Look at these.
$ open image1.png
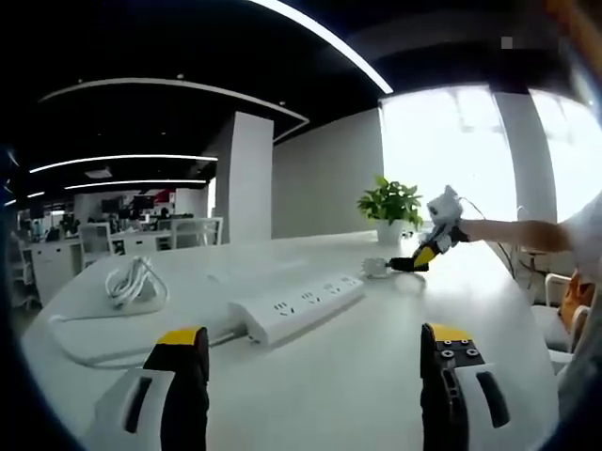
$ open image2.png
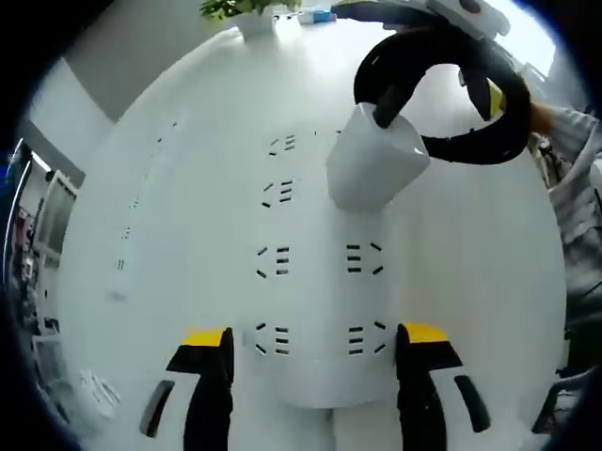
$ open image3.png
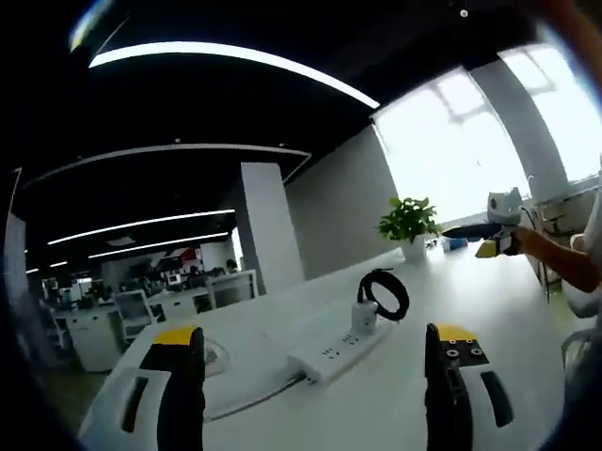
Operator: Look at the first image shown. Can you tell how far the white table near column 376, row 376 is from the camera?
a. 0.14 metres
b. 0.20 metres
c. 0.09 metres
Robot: a
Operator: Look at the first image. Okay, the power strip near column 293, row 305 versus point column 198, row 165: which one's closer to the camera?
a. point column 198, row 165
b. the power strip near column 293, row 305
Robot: b
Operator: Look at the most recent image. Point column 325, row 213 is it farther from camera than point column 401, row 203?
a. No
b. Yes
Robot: b
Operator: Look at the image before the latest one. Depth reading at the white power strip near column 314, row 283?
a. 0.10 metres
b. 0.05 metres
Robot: a
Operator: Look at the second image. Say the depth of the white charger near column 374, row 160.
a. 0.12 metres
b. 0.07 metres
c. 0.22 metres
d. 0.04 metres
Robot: b
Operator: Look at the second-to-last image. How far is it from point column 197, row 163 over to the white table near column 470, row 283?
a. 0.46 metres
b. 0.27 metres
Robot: b
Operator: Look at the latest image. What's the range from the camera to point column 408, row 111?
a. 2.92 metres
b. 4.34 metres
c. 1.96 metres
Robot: c
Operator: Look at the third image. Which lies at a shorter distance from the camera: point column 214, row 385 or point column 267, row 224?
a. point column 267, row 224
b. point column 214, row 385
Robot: b
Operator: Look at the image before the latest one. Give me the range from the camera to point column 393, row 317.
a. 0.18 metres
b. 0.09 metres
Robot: b
